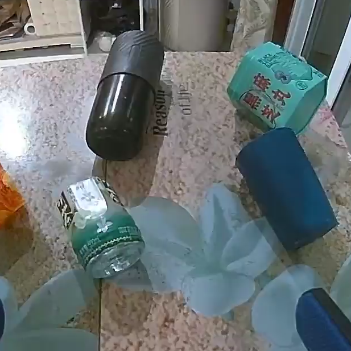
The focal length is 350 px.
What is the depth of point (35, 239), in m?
0.366
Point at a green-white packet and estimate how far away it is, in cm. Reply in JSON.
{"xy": [101, 227], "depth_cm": 30.1}
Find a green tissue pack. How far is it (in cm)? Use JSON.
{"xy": [277, 87], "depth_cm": 36.7}
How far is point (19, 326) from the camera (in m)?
0.313
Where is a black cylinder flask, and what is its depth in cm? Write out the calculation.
Pixel: (125, 102)
Edges: (96, 88), (153, 104)
Span in the image = sqrt((153 - 96)**2 + (104 - 88)**2) = 59 px
Actual span ~ 7.1 cm
Depth = focal length * actual span / span in the image = 350 * 7.1 / 59 = 42.1 cm
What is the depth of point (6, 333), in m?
0.309
